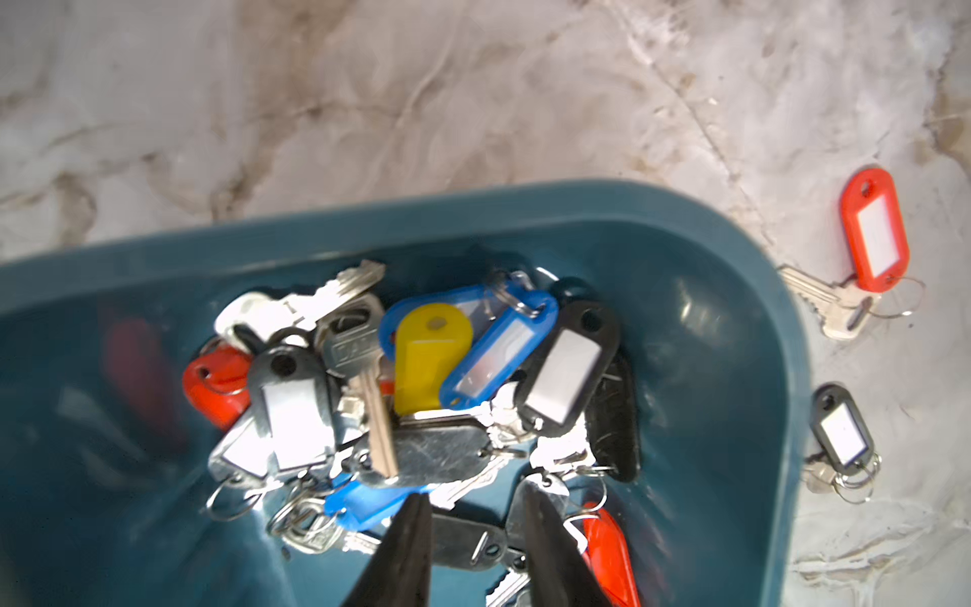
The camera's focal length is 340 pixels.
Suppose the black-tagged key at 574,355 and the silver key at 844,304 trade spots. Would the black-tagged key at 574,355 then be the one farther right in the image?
yes
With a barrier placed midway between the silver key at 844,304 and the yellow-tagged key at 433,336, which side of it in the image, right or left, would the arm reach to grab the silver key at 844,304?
right
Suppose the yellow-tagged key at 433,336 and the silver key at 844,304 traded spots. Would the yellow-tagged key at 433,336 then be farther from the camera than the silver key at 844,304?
yes
